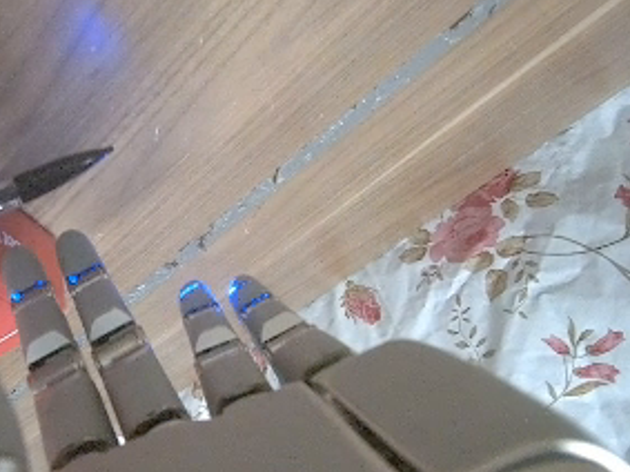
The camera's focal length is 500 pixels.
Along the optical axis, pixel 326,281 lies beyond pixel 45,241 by 32 cm.
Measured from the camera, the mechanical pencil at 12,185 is 13 cm away.
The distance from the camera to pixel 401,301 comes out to 53 cm.
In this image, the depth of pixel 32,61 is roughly 15 cm.
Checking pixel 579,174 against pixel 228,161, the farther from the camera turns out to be pixel 579,174.
